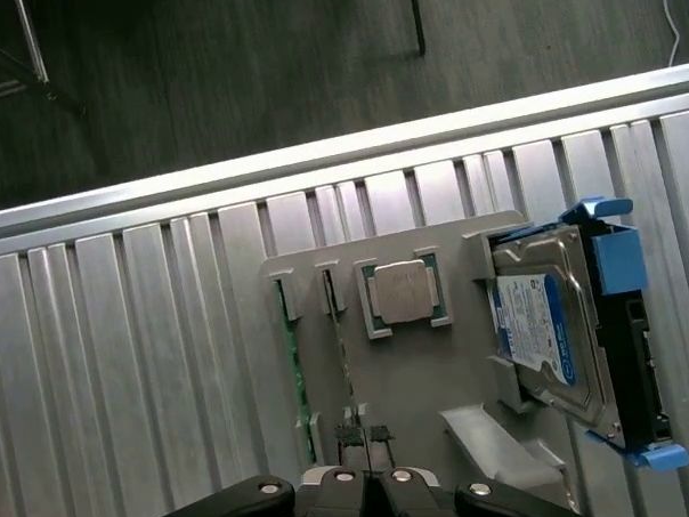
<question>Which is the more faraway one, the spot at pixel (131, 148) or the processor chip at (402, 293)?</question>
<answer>the spot at pixel (131, 148)</answer>
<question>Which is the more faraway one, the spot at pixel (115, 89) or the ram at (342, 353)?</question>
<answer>the spot at pixel (115, 89)</answer>
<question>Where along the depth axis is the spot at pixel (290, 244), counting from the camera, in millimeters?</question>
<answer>356 mm</answer>
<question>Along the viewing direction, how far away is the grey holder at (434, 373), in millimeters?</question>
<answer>341 mm</answer>
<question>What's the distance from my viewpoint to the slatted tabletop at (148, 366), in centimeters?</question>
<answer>35.2 cm</answer>
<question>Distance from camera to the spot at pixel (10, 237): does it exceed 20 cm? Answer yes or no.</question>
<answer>yes</answer>
